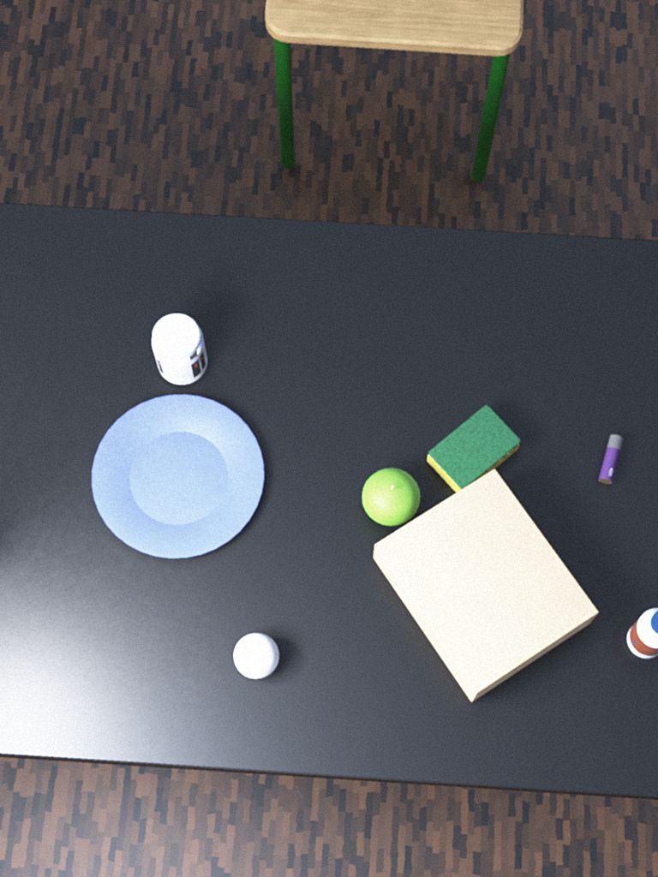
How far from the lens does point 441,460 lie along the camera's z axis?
1923 millimetres

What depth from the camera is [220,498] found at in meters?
1.936

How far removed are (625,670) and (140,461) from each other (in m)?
0.689

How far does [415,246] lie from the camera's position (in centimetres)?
206.6

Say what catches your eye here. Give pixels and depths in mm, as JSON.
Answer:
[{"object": "jar", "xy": [179, 349], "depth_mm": 1906}, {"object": "plate", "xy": [177, 476], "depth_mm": 1946}]

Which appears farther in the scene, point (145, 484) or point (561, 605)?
point (145, 484)

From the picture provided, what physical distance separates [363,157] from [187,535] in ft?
4.089

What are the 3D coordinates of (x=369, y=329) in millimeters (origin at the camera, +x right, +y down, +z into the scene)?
(56, -151, 2022)

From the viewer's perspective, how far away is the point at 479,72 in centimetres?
298.4

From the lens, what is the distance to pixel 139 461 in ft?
6.408

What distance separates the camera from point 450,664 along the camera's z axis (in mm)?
1838

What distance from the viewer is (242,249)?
2.063 metres

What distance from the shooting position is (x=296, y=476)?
195.0cm

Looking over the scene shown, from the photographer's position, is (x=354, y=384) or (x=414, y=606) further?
(x=354, y=384)

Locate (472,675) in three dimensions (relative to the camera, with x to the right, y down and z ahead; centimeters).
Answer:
(17.6, 29.1, 179.4)

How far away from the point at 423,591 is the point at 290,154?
1.287 m

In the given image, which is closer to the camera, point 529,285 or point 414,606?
point 414,606

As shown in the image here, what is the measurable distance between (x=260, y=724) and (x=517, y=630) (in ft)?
1.128
